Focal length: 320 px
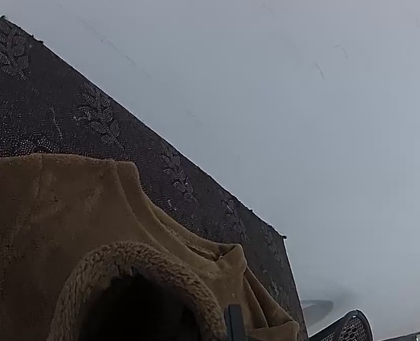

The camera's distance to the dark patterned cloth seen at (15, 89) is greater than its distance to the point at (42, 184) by 2.1 inches.
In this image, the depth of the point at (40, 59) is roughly 14.2 inches.
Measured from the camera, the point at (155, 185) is 17.4 inches away.
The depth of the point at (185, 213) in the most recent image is 18.5 inches.
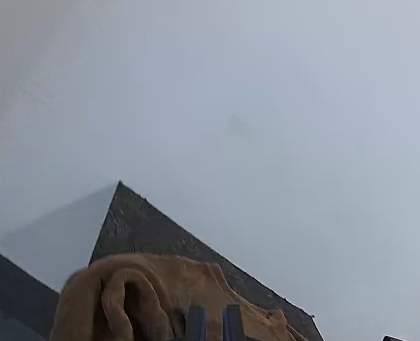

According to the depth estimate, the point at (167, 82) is 27.1 inches from the camera.
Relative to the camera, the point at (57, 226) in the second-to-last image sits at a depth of 9.4 inches.
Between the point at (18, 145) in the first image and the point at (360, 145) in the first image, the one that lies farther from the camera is the point at (360, 145) in the first image.
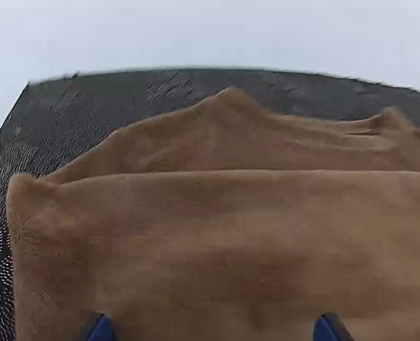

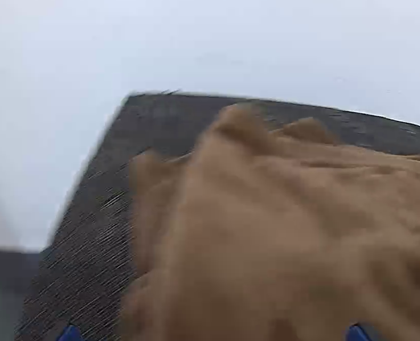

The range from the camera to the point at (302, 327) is 5.3 inches.
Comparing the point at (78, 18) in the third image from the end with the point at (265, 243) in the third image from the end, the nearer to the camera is the point at (78, 18) in the third image from the end.
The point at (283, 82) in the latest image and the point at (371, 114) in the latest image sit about 7.4 inches from each other.
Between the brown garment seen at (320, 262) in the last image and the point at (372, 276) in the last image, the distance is 1.4 inches.
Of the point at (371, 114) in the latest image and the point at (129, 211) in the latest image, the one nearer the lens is the point at (129, 211) in the latest image.
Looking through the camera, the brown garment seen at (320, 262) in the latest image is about 6.5 inches away.
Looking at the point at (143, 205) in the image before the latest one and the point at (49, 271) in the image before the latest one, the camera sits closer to the point at (49, 271) in the image before the latest one.
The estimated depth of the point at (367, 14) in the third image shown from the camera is 17.5 inches.
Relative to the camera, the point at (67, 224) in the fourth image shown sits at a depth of 9.3 inches.
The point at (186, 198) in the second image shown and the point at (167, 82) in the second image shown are 11.3 inches apart.
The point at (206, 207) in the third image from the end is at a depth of 31.1 inches.
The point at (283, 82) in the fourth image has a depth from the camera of 20.3 inches.
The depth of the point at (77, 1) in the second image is 23.7 inches.
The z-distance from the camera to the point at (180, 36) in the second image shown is 26.0 inches.
